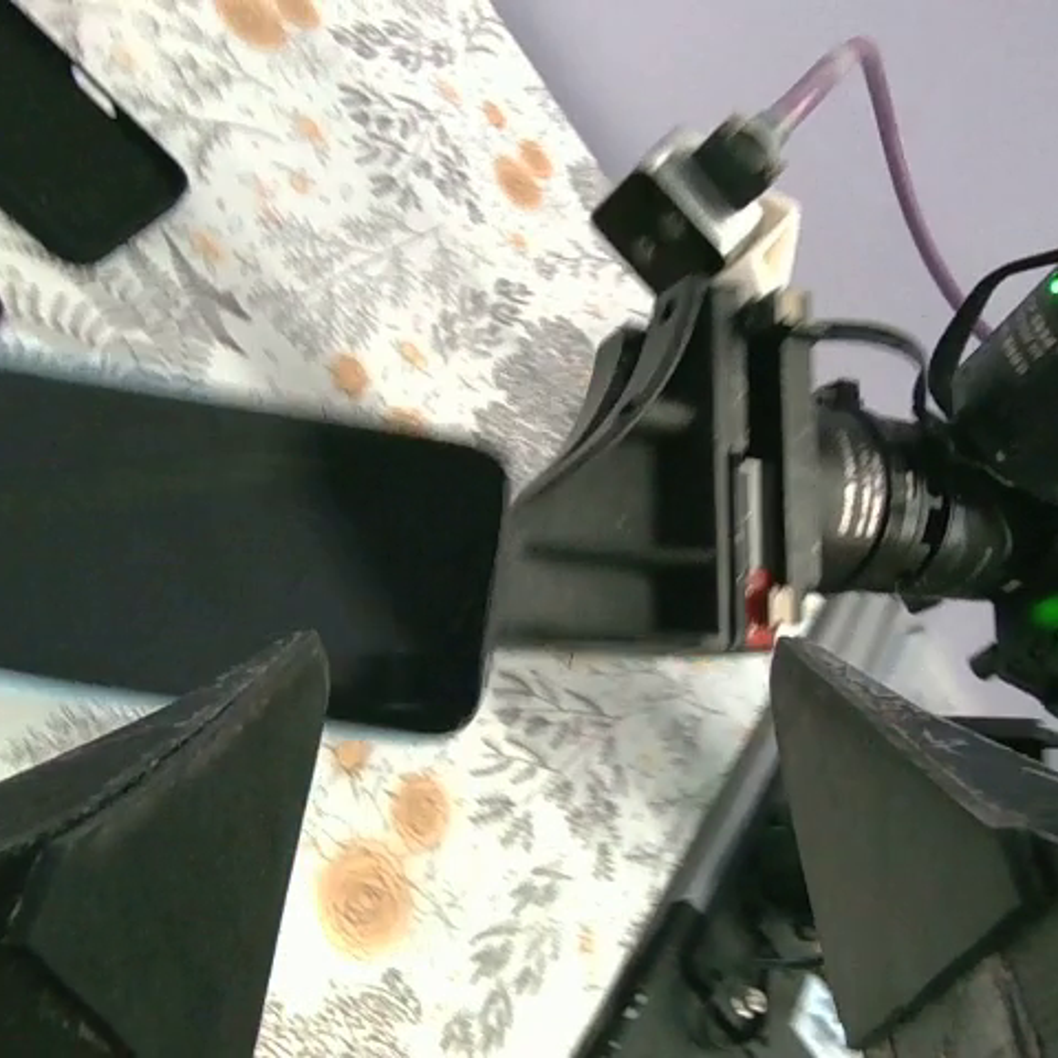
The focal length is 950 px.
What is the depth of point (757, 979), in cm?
45.0
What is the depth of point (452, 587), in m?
0.216
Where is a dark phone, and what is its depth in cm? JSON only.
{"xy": [146, 532], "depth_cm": 20.9}
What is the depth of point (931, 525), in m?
0.279
